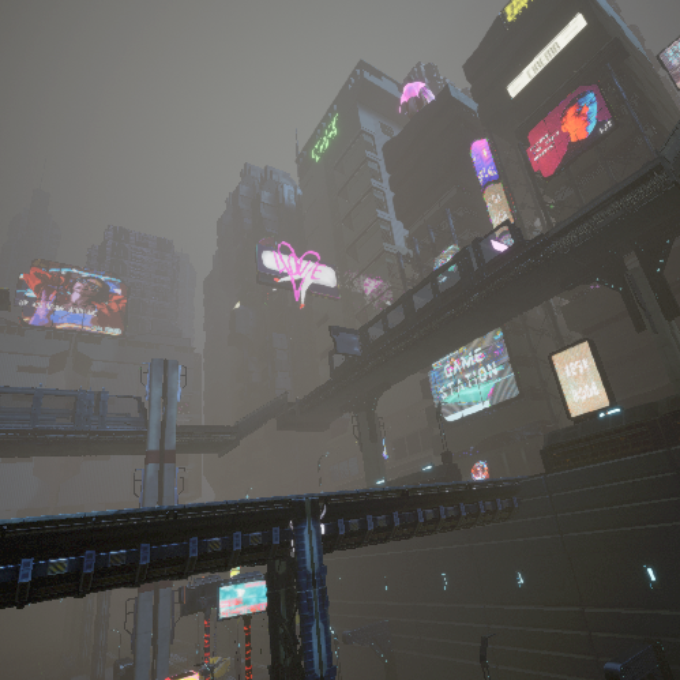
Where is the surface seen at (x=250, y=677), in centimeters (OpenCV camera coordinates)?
(-404, 1555, 2008)

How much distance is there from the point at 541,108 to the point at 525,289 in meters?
20.3

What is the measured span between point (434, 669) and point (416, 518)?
14653 millimetres

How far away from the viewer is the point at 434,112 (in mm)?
49869

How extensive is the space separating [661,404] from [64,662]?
260 feet

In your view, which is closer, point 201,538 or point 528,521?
point 201,538

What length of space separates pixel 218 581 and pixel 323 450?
4851 centimetres

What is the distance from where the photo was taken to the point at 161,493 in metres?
35.0

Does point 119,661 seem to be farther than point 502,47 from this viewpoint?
No

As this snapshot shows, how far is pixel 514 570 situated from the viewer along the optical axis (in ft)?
72.7

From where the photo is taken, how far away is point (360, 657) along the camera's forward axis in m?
31.7

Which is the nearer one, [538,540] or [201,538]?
[201,538]

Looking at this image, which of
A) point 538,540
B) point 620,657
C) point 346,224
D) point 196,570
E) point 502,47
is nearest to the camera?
point 196,570

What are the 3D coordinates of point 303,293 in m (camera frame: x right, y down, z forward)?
(-5.22, -6.99, 67.21)

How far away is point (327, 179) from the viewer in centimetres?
8056

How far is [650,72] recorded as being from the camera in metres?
40.9

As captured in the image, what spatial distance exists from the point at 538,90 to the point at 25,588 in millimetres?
47651

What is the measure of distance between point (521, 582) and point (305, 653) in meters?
13.3

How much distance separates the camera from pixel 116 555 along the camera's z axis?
496 inches

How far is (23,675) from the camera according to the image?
225ft

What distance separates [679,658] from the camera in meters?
15.4

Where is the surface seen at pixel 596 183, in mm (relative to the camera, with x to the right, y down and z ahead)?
(20282, -12340, 32989)

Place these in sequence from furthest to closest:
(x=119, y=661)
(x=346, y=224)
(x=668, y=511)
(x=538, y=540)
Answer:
(x=346, y=224), (x=119, y=661), (x=538, y=540), (x=668, y=511)
